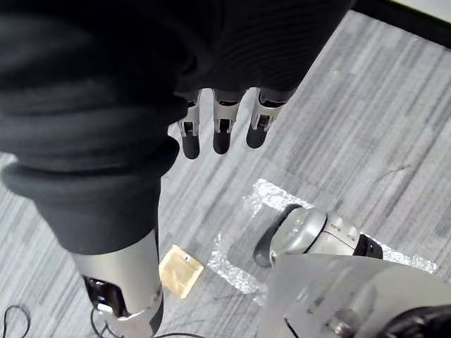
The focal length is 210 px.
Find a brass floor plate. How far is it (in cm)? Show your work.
Pixel: (181, 270)
Edges: (167, 287), (190, 256)
Size in the image = sqrt((190 - 167)**2 + (287 - 256)**2) = 39 px
Actual size ~ 10.4 cm
Depth = focal length * actual size / size in the image = 210 * 10.4 / 39 = 56.0 cm
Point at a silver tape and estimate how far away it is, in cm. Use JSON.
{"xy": [275, 193], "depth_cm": 57.9}
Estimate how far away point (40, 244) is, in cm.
67.0
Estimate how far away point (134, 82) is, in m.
0.042
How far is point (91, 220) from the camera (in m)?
0.058
